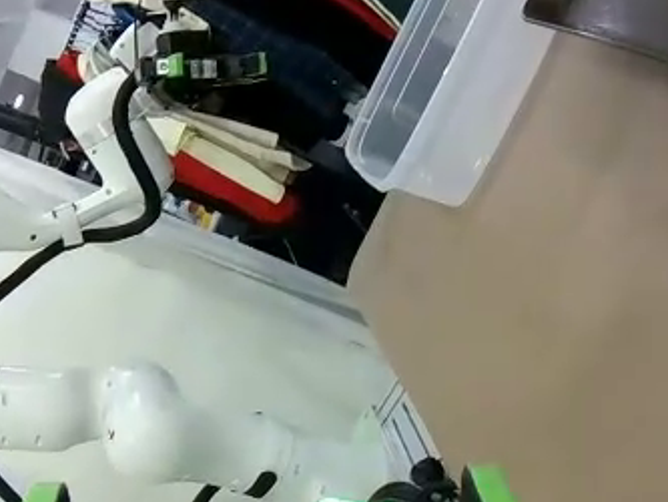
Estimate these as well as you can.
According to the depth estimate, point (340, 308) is 2198 mm from the camera.
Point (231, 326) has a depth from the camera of 2023 mm.
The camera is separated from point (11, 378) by 821 mm.
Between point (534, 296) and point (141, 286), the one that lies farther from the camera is point (141, 286).
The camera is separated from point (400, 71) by 882 mm.
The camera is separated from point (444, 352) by 710 mm.
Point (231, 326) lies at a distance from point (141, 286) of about 281 mm.
